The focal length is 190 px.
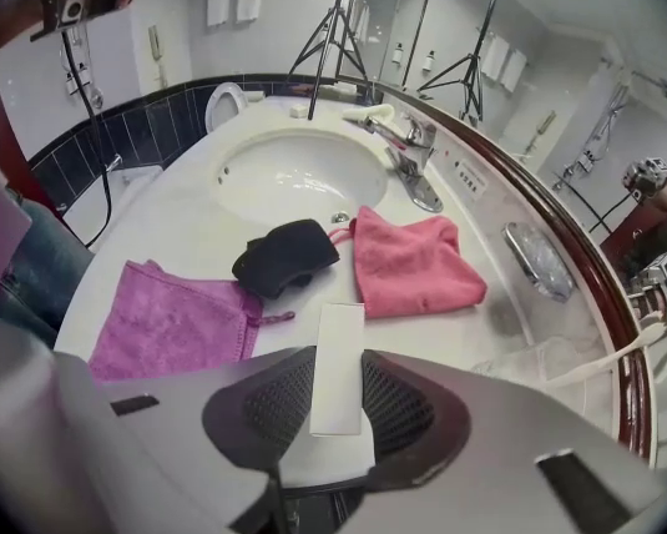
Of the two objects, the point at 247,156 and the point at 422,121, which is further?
the point at 247,156

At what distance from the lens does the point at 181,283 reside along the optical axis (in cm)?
14.8

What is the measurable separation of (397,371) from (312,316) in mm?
104

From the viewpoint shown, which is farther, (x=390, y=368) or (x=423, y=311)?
(x=423, y=311)

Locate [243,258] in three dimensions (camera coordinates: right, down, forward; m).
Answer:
(-0.078, -0.006, 0.154)

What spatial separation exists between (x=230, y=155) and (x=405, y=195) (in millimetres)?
392

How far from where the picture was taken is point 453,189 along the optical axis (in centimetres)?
34.0

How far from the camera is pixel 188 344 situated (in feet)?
0.42

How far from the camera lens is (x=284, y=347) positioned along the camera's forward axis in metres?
0.15

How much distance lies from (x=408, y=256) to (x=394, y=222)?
0.281ft

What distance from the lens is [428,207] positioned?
0.30 m

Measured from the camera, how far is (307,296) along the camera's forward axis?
18.2cm

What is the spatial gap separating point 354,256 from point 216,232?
171 mm

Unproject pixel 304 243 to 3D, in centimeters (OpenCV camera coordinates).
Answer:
(-2.7, -2.1, 17.3)

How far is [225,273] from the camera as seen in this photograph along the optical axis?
7.15 inches

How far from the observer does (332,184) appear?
0.47 m

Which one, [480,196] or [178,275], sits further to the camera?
[480,196]

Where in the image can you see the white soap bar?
(342,347)
